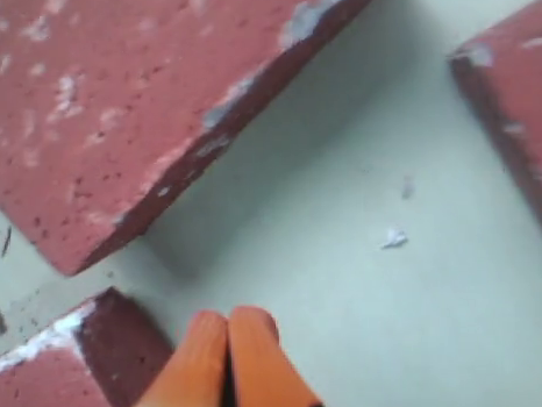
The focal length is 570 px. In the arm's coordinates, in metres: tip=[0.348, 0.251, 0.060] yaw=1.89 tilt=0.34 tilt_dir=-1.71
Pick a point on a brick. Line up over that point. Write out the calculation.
Brick: pixel (86, 76)
Going straight down, the gripper lands at: (296, 255)
Error right in the image: about -0.049 m
Error up in the image: about 0.056 m
Image right, in the arm's axes = (cos(yaw), sin(yaw)) = (cos(1.89), sin(1.89)) = (-0.314, 0.949)
Image up, in the arm's axes = (-sin(yaw), cos(yaw)) = (-0.949, -0.314)
Move = error right * image right + error up * image up = -0.049 * (-0.314, 0.949) + 0.056 * (-0.949, -0.314) = (-0.038, -0.064) m
Target = tip + move = (0.348, 0.251) + (-0.038, -0.064) = (0.310, 0.187) m
Distance to move = sqrt((-0.038)^2 + (-0.064)^2) = 0.074 m
Already lined up (within 0.02 m)? 0.074 >= 0.02, so no
